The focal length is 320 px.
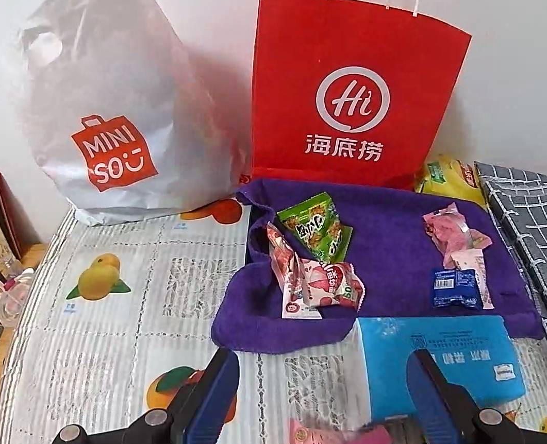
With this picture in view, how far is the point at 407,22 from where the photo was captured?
26.4cm

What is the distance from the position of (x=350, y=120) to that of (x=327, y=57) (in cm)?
8.4

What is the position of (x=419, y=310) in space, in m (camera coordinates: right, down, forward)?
(0.156, 0.093, 0.305)

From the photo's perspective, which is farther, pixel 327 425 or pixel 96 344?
pixel 96 344

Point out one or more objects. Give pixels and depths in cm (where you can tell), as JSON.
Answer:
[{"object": "white plastic bag", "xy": [105, 106], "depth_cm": 27.7}, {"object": "green packet", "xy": [314, 225], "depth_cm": 33.3}, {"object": "purple towel", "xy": [390, 245], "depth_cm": 37.5}, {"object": "blue packet", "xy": [454, 288], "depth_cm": 30.4}, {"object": "red paper bag", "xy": [353, 96], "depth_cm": 33.4}, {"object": "blue tissue pack", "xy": [441, 361]}]

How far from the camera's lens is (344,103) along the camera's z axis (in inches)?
13.43

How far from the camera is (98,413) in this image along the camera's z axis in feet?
0.714

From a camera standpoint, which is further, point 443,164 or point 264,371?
point 443,164

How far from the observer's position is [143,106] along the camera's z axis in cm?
28.7

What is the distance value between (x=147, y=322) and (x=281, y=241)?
163 millimetres

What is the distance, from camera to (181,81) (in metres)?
0.306

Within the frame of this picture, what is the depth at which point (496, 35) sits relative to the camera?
13.69 inches

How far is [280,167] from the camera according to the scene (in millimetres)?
408

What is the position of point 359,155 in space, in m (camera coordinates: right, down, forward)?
(0.105, -0.086, 0.385)

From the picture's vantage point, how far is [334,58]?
0.305 metres

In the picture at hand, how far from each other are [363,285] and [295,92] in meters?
0.225

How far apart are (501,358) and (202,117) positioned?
395 millimetres

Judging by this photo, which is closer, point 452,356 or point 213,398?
point 213,398
